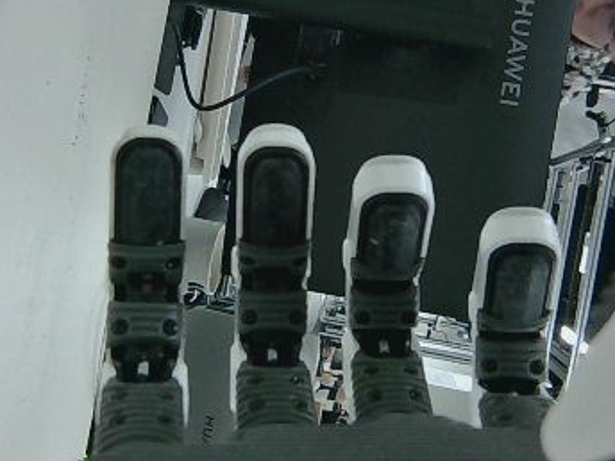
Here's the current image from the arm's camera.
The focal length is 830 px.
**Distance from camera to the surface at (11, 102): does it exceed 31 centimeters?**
Yes.

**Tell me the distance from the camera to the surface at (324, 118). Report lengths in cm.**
82

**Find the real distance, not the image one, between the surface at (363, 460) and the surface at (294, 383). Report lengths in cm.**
10

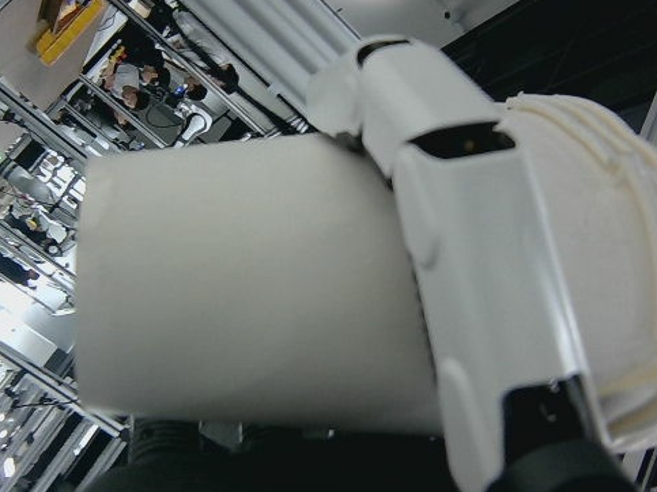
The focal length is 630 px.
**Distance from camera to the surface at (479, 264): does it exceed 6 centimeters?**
Yes.

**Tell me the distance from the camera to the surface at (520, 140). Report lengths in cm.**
9

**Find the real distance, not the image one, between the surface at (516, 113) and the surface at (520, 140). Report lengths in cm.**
3

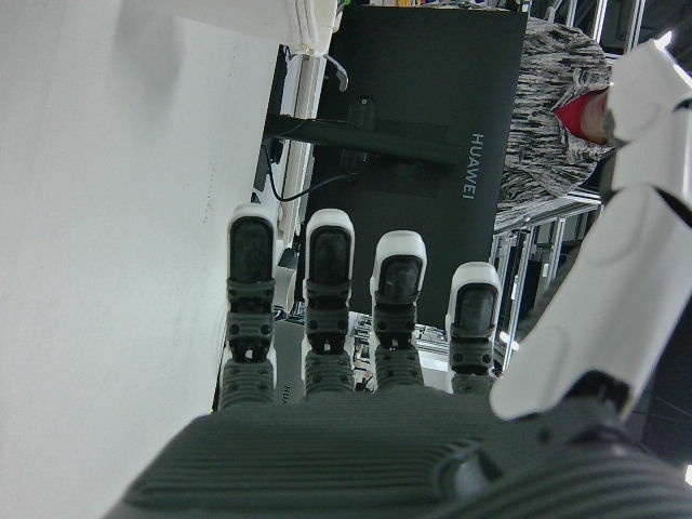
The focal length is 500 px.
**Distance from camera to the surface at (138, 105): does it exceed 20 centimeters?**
Yes.

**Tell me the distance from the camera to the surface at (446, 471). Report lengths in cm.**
8

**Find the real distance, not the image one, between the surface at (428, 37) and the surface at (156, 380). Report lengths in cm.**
65

